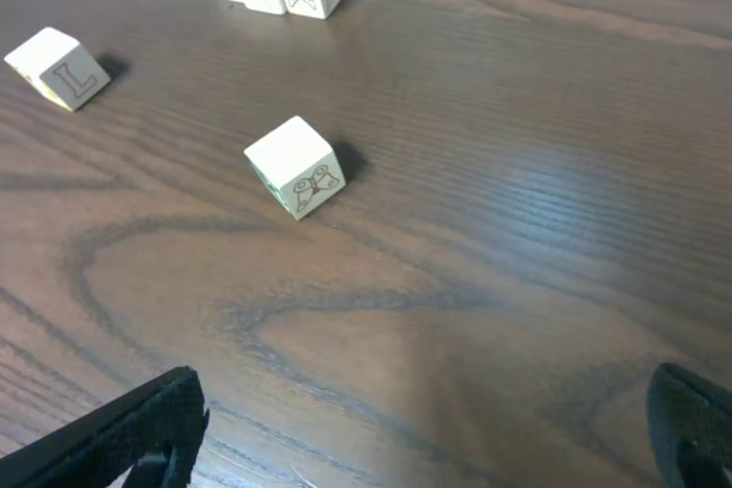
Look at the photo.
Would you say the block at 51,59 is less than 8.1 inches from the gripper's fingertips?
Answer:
No.
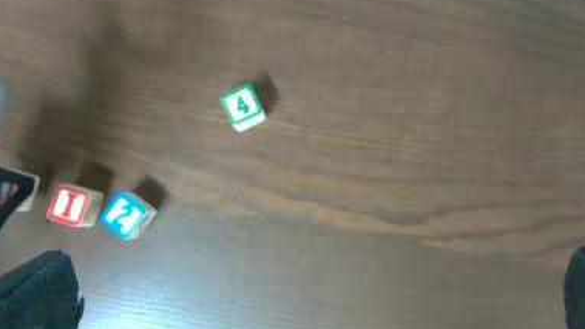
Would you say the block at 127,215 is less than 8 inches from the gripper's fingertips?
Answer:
No.
